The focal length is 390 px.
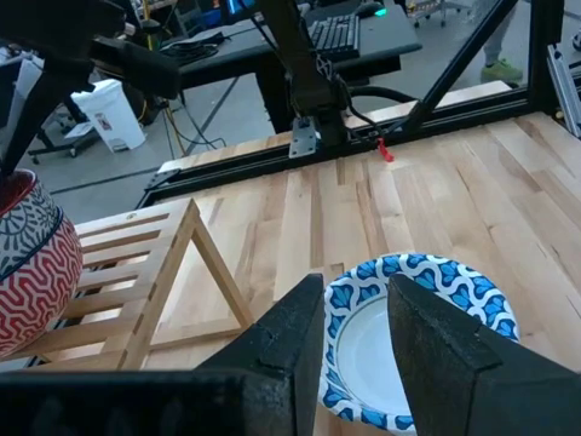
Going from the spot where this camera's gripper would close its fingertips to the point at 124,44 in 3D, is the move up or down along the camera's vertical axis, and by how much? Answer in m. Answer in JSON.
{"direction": "up", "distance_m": 0.130}

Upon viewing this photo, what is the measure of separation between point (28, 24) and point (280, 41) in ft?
1.328

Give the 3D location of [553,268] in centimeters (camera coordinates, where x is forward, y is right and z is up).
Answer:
(37.8, 26.9, -5.1)

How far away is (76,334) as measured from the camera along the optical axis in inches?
9.84

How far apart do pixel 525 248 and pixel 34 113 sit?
0.452 metres

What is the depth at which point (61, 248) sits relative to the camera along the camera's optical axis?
0.244 meters

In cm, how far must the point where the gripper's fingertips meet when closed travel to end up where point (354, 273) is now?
29.7

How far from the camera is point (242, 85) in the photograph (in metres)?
4.233

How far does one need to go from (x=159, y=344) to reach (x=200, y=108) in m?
3.689

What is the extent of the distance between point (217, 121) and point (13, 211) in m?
3.415

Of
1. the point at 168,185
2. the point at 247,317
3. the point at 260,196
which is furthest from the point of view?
the point at 168,185

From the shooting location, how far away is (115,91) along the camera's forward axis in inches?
139.11

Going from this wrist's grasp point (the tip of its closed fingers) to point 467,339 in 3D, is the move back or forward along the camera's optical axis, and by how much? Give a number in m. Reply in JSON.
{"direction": "back", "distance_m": 0.043}

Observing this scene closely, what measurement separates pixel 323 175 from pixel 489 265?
13.24 inches

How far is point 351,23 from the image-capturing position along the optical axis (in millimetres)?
1207

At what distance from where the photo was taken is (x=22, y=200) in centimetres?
22.8

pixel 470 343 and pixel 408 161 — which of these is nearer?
pixel 470 343

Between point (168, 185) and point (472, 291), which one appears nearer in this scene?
point (472, 291)

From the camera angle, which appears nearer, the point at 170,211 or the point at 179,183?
the point at 170,211

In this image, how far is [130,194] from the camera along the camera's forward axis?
2920 mm

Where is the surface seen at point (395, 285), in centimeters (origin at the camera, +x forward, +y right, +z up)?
(9.6, 2.6, -1.7)

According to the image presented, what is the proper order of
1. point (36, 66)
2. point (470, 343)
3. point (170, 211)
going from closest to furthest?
point (470, 343) → point (36, 66) → point (170, 211)

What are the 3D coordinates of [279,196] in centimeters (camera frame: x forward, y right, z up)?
(65.7, -1.8, 3.5)

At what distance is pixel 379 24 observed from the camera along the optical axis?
3.982 feet

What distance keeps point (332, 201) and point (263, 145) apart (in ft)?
0.952

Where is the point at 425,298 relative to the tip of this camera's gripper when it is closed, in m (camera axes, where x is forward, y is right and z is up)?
(-0.023, 0.012, 0.002)

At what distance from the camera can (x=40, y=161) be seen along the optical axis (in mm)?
4207
